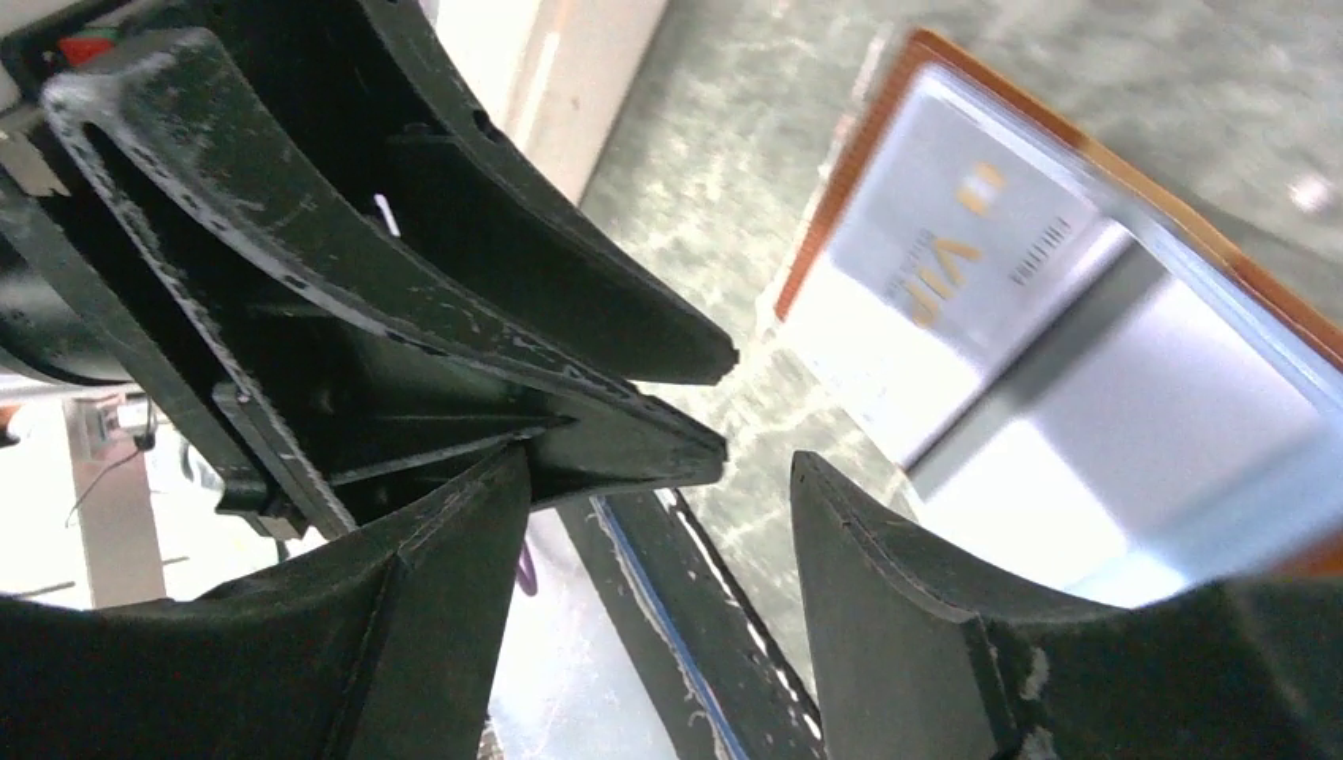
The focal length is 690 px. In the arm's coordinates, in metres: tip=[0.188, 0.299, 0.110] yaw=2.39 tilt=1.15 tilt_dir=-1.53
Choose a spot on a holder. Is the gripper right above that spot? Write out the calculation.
Holder: pixel (840, 205)
Going straight down, the gripper lands at: (657, 462)
Gap right in the picture ≈ -0.034 m (as if seen from straight overhead; perspective puts the point's pixel right of the landing spot)
Gap up in the picture ≈ 0.060 m
Picture right, in the arm's axes = (cos(yaw), sin(yaw)) = (cos(2.39), sin(2.39)) = (-0.731, 0.683)
Picture up, in the arm's axes = (-sin(yaw), cos(yaw)) = (-0.683, -0.731)
Move = gap right · picture right + gap up · picture up = -0.034 · (-0.731, 0.683) + 0.060 · (-0.683, -0.731) = (-0.016, -0.067) m
New position = tip + move = (0.188, 0.299) + (-0.016, -0.067) = (0.172, 0.232) m
Length of the move = √((-0.016)² + (-0.067)²) = 0.069 m
Lined up (within 0.02 m)? 0.069 ≥ 0.02, so no
